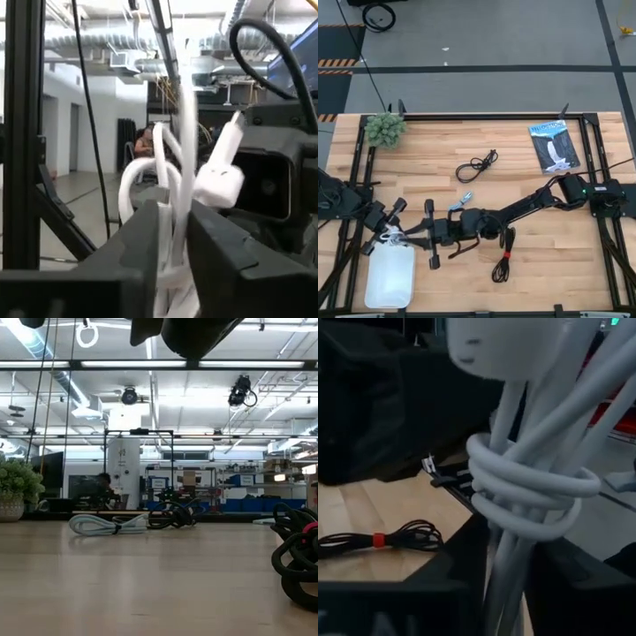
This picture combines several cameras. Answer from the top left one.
lateral correction for the white plug near x=221, y=180 (cm) = 2.2 right
TCP to the white plug near x=221, y=180 along tool axis (cm) = 1.7
